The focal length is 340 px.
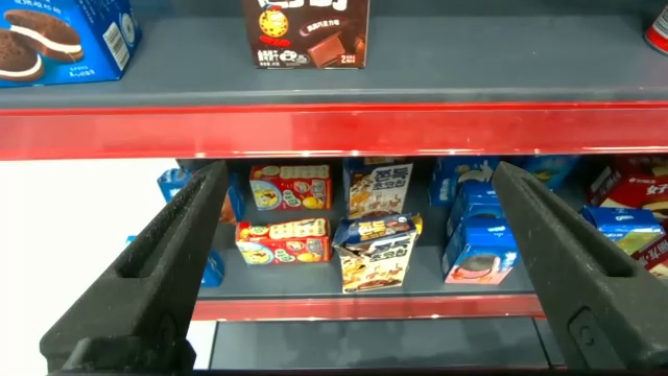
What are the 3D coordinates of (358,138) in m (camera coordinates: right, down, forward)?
(0.018, -0.040, 0.267)

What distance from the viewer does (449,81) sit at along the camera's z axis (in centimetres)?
26.9

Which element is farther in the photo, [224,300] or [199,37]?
[224,300]

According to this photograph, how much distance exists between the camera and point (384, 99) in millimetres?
264

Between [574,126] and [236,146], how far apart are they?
0.863ft

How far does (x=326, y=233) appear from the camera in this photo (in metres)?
0.545

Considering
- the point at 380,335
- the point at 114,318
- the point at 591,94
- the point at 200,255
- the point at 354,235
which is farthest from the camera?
the point at 380,335

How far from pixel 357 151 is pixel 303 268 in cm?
36.3

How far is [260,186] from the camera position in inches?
24.06

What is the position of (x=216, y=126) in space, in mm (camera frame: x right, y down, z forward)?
(-91, -48, 263)

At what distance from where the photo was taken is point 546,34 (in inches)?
12.46

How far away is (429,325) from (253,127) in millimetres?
640

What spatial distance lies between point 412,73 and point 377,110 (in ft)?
0.163

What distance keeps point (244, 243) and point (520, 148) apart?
0.411 m

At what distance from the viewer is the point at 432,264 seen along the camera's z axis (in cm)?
59.9

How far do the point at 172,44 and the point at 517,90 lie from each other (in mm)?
290

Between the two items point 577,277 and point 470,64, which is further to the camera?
point 470,64

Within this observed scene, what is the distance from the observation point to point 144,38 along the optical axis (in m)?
0.308

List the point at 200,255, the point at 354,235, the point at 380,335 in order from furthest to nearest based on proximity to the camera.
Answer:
the point at 380,335 → the point at 354,235 → the point at 200,255

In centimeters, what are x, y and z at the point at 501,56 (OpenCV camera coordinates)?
(14.2, -11.3, 29.3)

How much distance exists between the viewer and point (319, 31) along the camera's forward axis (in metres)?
0.260

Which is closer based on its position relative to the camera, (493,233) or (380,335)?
(493,233)

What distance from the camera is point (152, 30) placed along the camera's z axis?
0.316m
